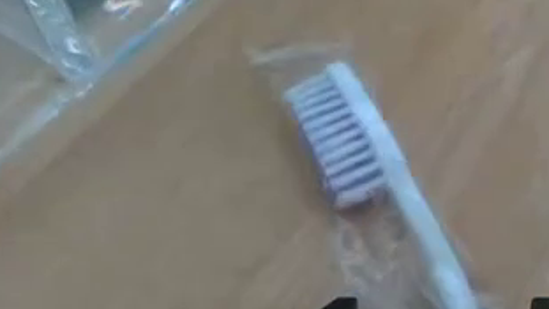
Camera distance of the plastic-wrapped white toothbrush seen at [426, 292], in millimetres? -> 109mm
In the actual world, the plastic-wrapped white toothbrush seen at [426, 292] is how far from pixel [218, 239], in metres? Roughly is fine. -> 0.04m
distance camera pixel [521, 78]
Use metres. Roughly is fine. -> 0.13m
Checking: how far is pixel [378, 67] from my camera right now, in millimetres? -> 133mm
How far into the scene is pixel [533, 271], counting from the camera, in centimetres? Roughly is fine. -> 11cm
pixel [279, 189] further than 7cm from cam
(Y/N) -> Y
